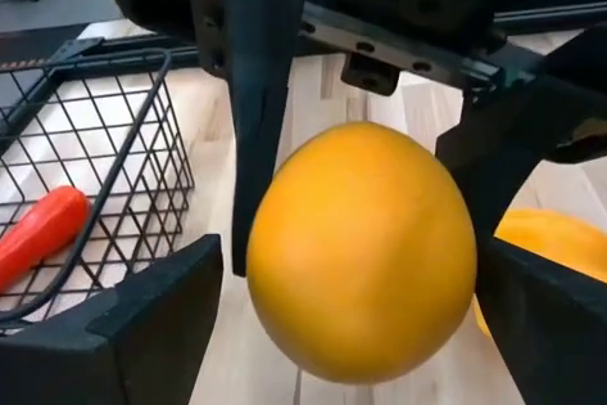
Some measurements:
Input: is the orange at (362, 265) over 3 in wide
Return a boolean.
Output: False
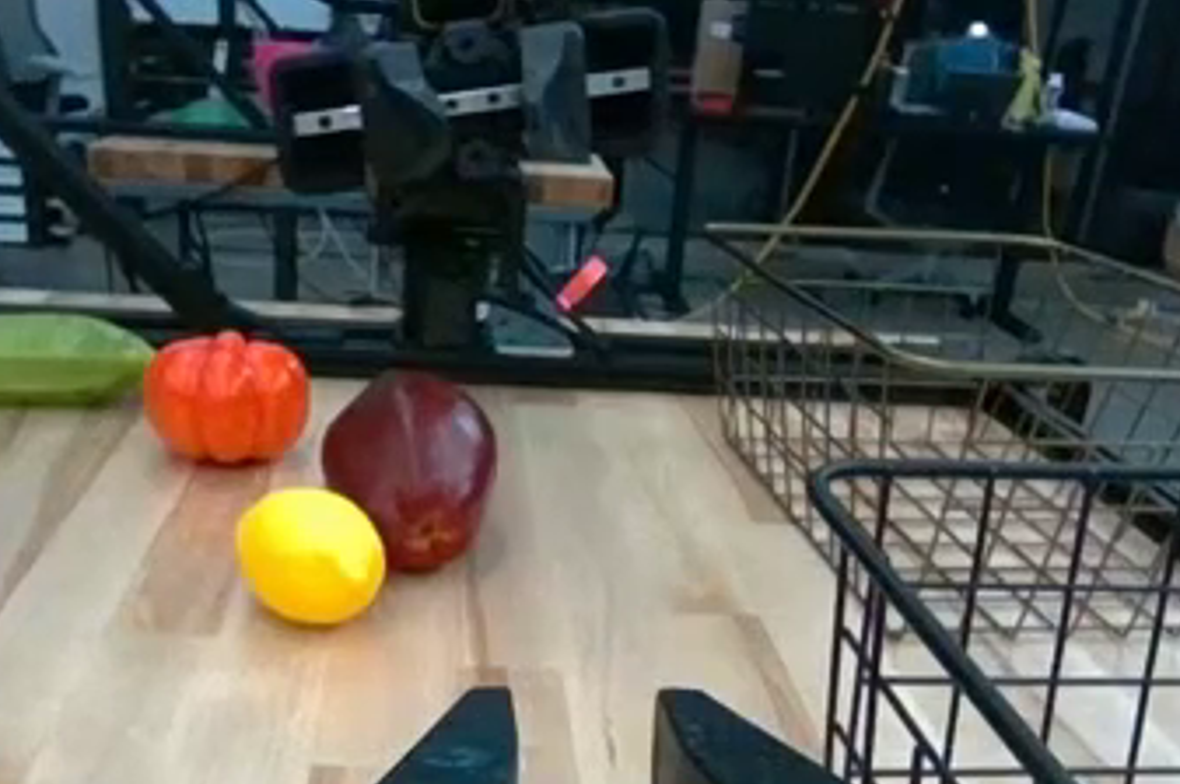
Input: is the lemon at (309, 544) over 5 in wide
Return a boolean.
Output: False
